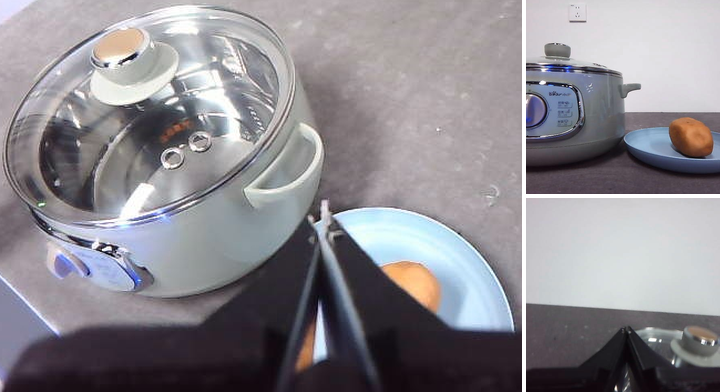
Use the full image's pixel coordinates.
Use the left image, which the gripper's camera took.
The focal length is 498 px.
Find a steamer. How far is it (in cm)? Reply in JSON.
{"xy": [196, 224], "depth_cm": 35.2}
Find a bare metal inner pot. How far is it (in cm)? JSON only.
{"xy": [125, 148], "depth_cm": 50.0}
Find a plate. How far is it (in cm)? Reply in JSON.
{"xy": [462, 270], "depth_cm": 40.6}
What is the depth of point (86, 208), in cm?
42.1
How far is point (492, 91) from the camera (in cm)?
53.4
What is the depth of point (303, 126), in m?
0.391
